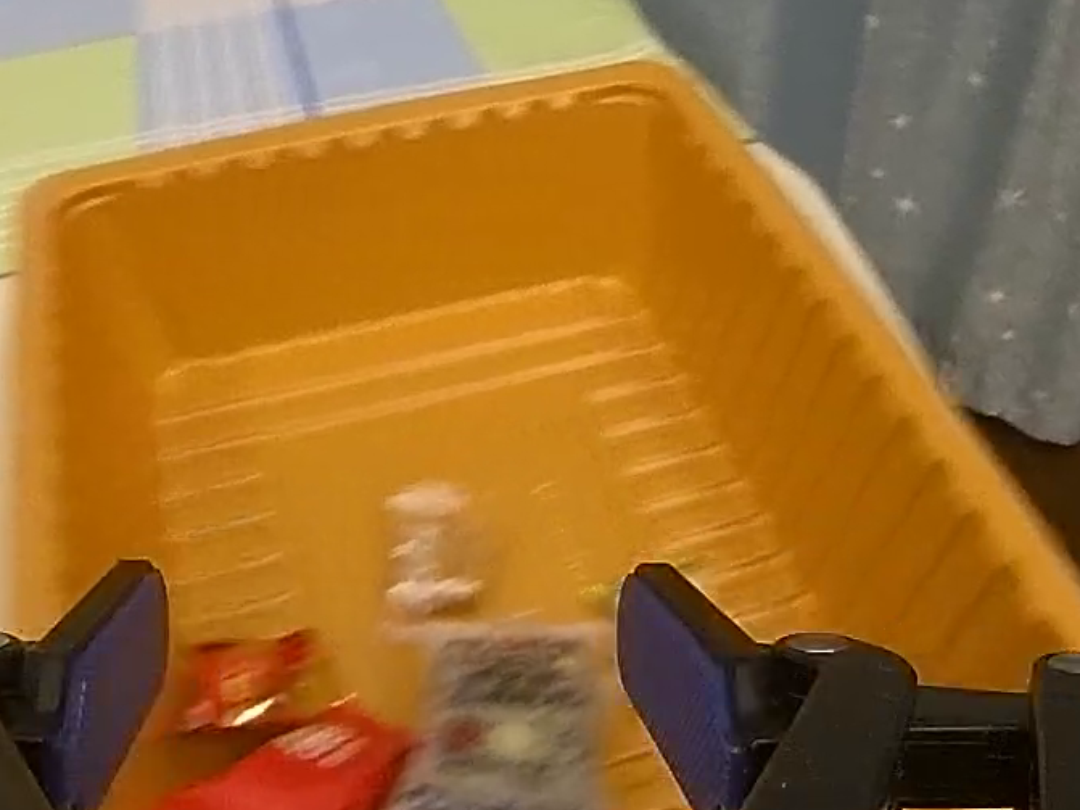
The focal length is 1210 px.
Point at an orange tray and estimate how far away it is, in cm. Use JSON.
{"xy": [552, 300], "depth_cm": 39.5}
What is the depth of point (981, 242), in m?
1.162
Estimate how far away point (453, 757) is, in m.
0.230
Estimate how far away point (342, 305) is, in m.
0.388
